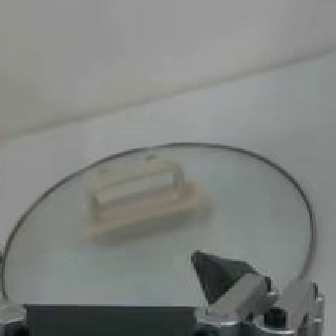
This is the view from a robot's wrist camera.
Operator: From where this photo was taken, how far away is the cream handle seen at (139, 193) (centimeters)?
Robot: 44.7 centimeters
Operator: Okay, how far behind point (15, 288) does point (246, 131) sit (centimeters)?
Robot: 13.2 centimeters
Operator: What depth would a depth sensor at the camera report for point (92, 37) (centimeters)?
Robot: 62.8 centimeters
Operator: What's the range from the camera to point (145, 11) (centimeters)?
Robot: 62.0 centimeters
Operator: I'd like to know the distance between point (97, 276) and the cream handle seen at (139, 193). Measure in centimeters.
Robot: 8.1 centimeters
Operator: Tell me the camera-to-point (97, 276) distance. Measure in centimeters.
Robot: 43.3 centimeters
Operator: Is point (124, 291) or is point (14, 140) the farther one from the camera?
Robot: point (14, 140)
